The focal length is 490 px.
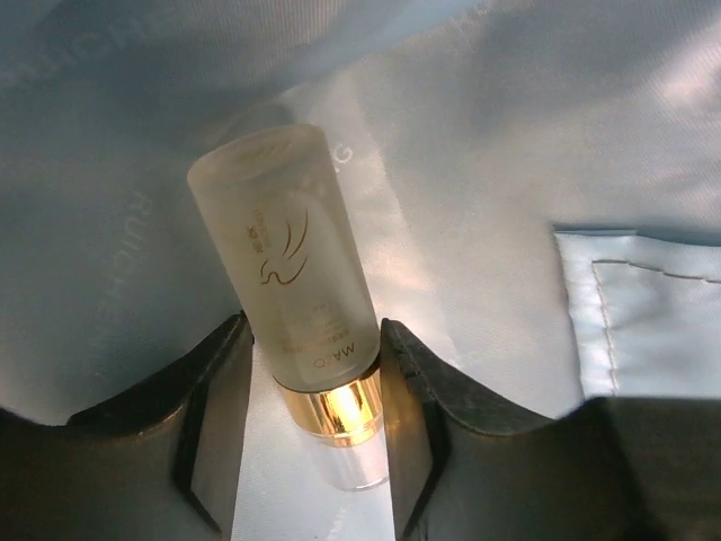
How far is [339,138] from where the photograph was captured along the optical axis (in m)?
0.14

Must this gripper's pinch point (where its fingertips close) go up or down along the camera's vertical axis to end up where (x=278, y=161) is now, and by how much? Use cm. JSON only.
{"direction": "up", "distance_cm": 4.3}

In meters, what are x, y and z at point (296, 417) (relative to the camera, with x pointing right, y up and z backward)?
(-0.019, -0.043, -0.142)

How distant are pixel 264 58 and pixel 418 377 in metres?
0.07

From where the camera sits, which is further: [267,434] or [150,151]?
[267,434]

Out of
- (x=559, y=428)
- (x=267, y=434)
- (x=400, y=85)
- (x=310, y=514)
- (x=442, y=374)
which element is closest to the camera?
(x=559, y=428)

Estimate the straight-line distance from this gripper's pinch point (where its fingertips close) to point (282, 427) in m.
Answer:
0.04

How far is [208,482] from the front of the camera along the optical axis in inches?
3.44

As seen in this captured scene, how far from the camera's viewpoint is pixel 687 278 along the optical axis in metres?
0.12

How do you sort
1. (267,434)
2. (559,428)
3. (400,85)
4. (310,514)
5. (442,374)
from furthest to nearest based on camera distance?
(310,514) → (267,434) → (400,85) → (442,374) → (559,428)

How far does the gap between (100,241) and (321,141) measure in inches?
2.19

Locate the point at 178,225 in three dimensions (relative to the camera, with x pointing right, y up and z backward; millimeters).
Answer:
(-47, 11, -121)

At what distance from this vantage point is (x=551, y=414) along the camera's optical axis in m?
0.18

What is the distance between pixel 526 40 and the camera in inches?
4.15

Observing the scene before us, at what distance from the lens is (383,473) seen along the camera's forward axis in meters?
0.15

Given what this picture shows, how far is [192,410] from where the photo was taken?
0.259 feet

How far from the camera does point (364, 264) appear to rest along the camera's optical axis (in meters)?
0.16

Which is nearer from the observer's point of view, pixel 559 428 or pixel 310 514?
pixel 559 428

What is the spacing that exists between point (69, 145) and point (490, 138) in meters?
0.10

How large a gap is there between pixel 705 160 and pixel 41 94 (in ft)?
0.42

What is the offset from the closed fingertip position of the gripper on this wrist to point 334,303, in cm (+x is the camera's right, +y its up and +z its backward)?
(0.9, 1.0, 2.4)

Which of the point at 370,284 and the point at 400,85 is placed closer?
the point at 400,85

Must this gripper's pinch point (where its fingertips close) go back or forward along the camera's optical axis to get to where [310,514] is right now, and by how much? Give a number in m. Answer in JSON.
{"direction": "forward", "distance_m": 0.037}

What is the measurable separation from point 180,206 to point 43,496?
0.289 ft

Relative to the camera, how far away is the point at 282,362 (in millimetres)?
130

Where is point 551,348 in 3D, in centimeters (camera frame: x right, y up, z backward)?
(6.2, -2.6, -16.5)
